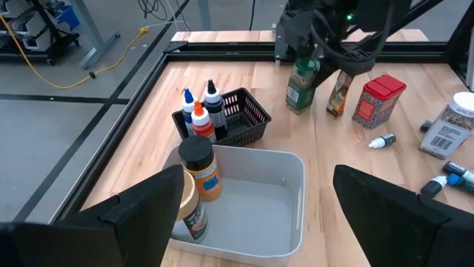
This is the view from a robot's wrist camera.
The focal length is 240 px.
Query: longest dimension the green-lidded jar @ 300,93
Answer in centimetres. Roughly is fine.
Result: Approximately 12 cm.
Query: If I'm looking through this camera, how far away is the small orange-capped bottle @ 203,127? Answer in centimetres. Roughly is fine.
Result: Approximately 39 cm.
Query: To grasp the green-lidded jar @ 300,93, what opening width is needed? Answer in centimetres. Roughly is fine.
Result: Approximately 5 cm.
